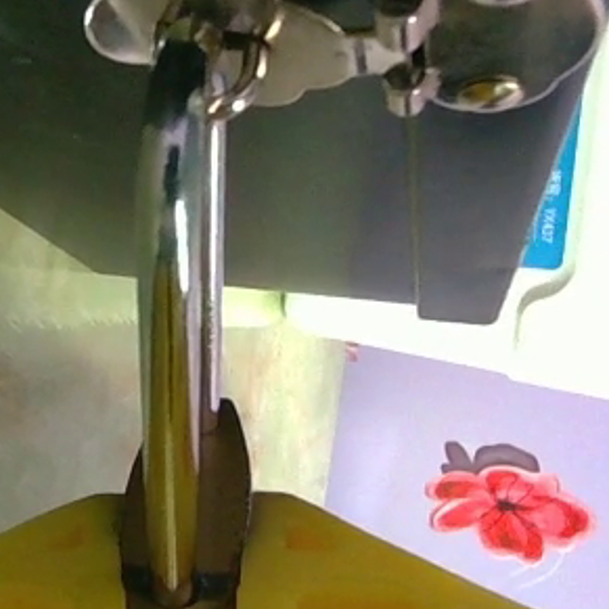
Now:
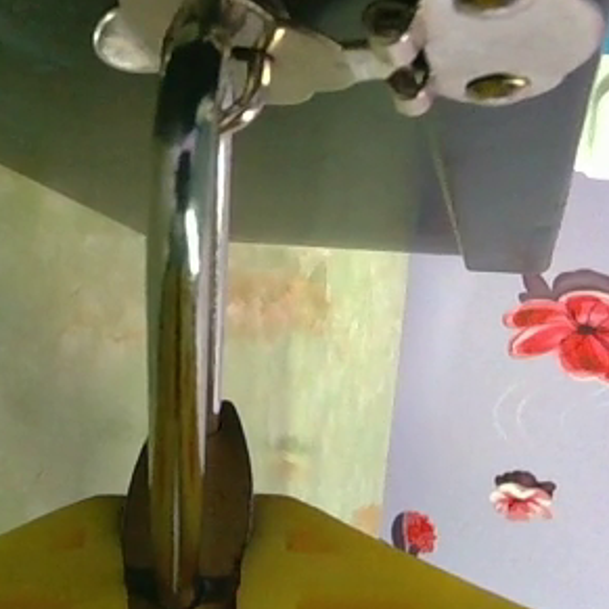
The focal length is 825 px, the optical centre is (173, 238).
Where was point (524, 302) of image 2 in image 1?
[446, 473]
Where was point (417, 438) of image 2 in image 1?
out of view
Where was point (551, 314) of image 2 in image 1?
[472, 488]
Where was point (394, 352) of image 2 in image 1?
hidden
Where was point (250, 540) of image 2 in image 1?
on the gripper
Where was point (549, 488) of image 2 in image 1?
out of view
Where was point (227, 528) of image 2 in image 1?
on the gripper
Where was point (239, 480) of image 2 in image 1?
on the gripper
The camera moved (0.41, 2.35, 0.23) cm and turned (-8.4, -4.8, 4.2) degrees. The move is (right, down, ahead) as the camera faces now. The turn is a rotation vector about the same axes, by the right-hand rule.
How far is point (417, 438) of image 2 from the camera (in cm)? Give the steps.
Match in image 1: out of view, so can't triangulate
Depth by eye ~ 65.7 cm
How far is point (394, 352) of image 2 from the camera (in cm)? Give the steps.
Match in image 1: hidden, so can't triangulate
Depth by eye ~ 59.3 cm
